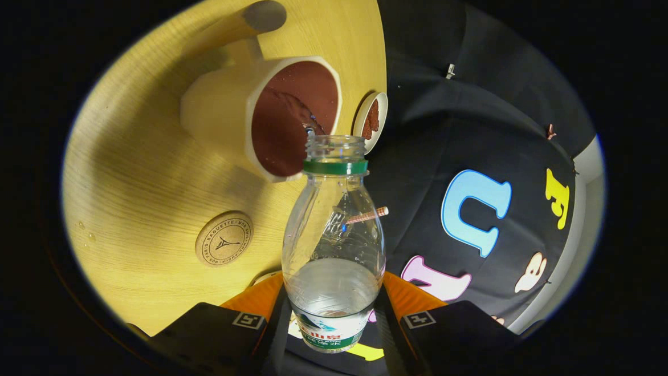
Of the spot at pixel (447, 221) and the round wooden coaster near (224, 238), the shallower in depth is the round wooden coaster near (224, 238).
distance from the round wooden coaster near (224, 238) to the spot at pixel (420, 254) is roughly 55 centimetres
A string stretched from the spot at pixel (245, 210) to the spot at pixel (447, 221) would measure 58 centimetres.
